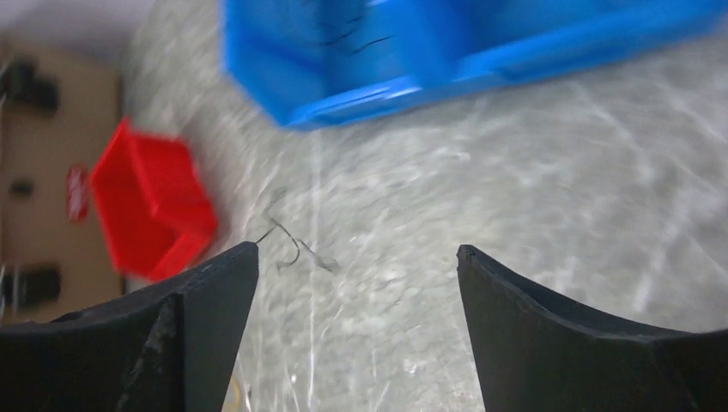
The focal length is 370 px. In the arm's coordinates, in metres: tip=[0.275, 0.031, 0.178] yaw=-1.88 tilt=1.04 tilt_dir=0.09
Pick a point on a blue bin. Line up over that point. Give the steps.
Blue bin: at (337, 62)
Where the gripper would land: (485, 236)
Error right in the picture ≈ -0.138 m
Error up in the picture ≈ 0.168 m
Picture right, in the arm's axes = (cos(yaw), sin(yaw)) = (cos(-1.88), sin(-1.88)) = (-0.304, -0.953)
Picture up, in the arm's axes = (-sin(yaw), cos(yaw)) = (0.953, -0.304)
Move = error right * picture right + error up * picture up = -0.138 * (-0.304, -0.953) + 0.168 * (0.953, -0.304) = (0.202, 0.080) m
Goal = tip + move = (0.275, 0.031) + (0.202, 0.080) = (0.477, 0.111) m
Distance to move = sqrt(0.202^2 + 0.080^2) = 0.217 m
Lined up before the move (within 0.02 m)? 0.217 >= 0.02, so no
